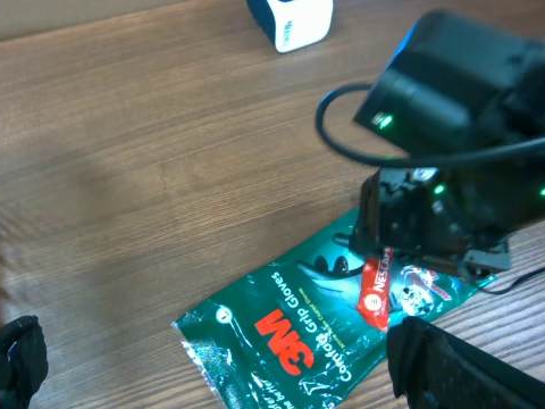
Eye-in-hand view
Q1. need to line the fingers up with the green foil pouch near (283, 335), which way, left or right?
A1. right

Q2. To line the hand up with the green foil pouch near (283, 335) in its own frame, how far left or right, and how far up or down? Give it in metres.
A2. 0.056 m to the right, then 0.180 m down

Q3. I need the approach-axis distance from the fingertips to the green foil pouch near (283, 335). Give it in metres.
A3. 0.176 m

